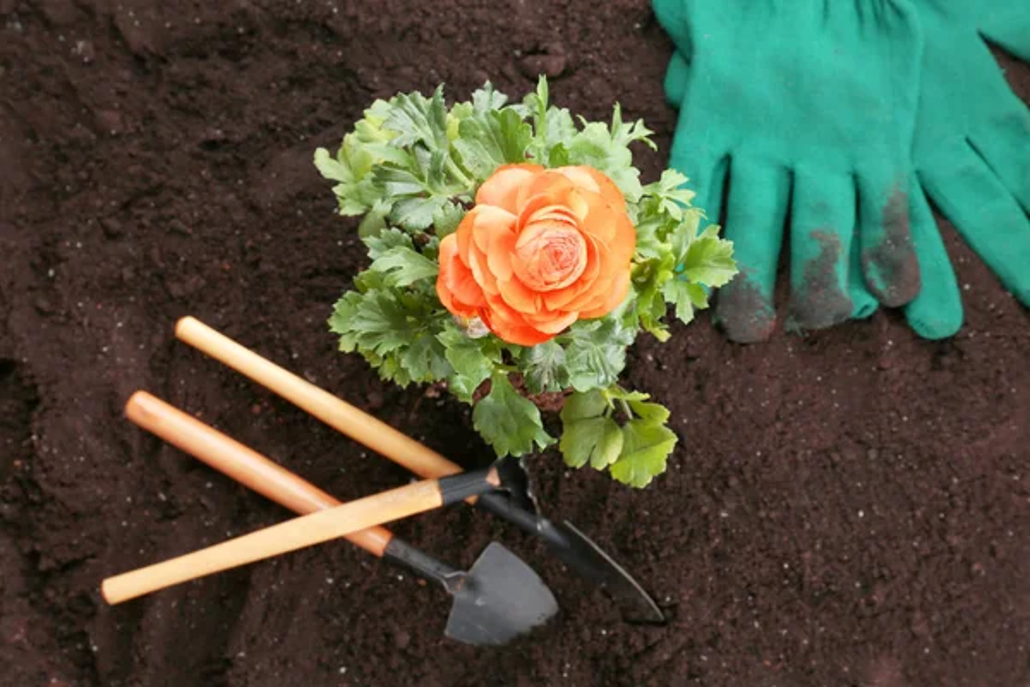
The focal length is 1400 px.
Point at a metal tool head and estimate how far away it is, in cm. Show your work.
Pixel: (579, 555)
Edge pixels: (486, 493), (665, 619)
Apparent size = √((665 − 486)² + (619 − 493)²) = 219 px
True size ≈ 10.2 cm
Distance = focal length × true size / apparent size = 1400 × 10.2 / 219 = 65.2 cm
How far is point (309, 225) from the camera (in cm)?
68.8
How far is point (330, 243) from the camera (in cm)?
68.7
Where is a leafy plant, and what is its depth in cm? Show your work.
Pixel: (466, 356)
Edge pixels: (359, 122), (675, 435)
Apparent size = √((675 − 359)² + (435 − 122)²) = 445 px
True size ≈ 17.0 cm
Distance = focal length × true size / apparent size = 1400 × 17.0 / 445 = 53.5 cm
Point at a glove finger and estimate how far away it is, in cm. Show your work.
Pixel: (752, 249)
Edge pixels: (745, 342), (759, 164)
Apparent size = √((759 − 745)² + (342 − 164)²) = 179 px
True size ≈ 8.8 cm
Distance = focal length × true size / apparent size = 1400 × 8.8 / 179 = 68.8 cm
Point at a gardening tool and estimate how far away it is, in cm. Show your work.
Pixel: (426, 466)
Edge pixels: (179, 322), (663, 617)
Apparent size = √((663 − 179)² + (617 − 322)²) = 567 px
True size ≈ 25.9 cm
Distance = focal length × true size / apparent size = 1400 × 25.9 / 567 = 64.0 cm
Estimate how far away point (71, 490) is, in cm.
66.1
